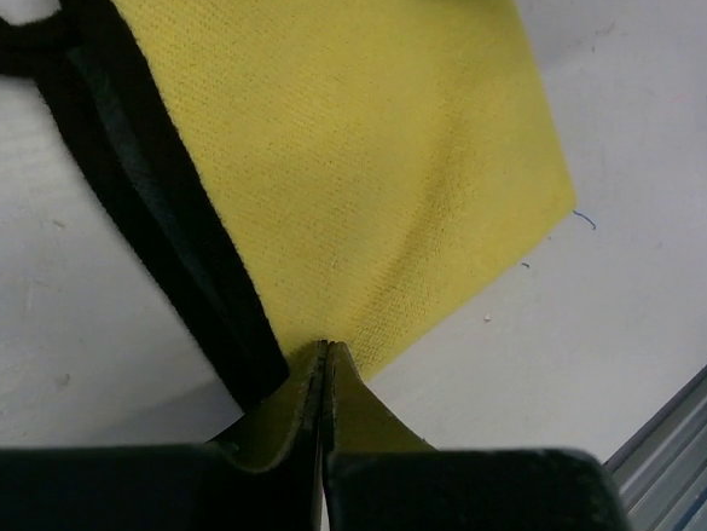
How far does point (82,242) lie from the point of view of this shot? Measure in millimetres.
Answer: 121
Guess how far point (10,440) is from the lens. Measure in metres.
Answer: 0.116
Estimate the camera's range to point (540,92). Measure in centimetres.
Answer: 18.9
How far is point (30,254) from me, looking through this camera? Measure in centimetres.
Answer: 11.6
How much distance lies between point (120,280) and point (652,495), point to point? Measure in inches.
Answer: 12.3
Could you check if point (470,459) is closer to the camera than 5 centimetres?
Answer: Yes
